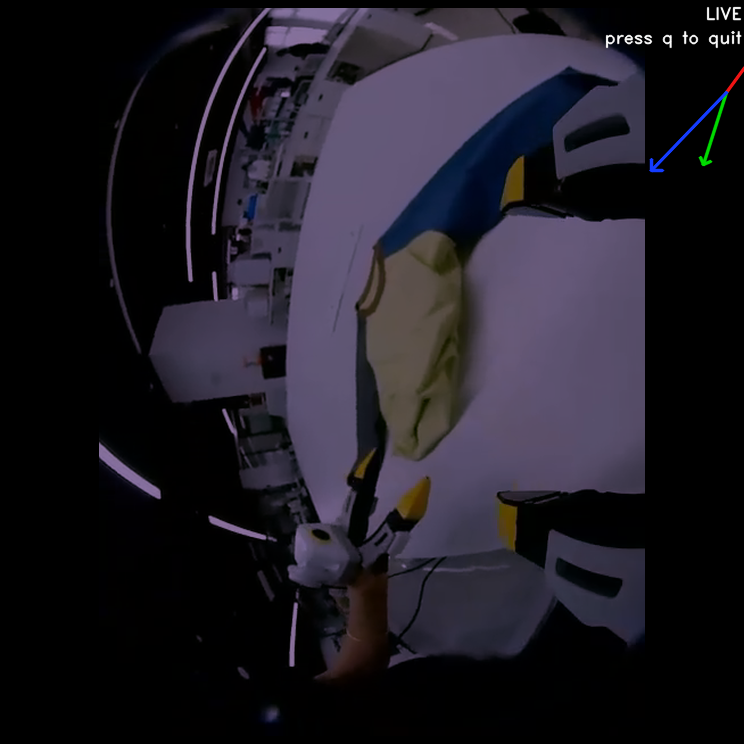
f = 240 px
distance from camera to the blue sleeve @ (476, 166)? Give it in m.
It's 0.19 m away.

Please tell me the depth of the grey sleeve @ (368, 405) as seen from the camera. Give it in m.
Roughly 0.48 m from the viewpoint.

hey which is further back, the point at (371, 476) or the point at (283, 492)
The point at (283, 492) is more distant.

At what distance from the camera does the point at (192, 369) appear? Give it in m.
Maybe 2.43 m.

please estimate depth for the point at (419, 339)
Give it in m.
About 0.26 m.

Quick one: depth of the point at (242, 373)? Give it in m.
Maybe 2.83 m.

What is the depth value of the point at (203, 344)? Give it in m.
It's roughly 2.47 m from the lens.

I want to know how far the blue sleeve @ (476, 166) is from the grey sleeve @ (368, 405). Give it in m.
About 0.44 m, straight-line.

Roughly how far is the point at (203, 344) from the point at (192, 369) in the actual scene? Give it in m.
Roughly 0.38 m in a straight line.

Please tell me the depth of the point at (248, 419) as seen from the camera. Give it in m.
Around 4.38 m.

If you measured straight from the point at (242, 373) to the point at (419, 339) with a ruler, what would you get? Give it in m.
That's roughly 3.28 m.

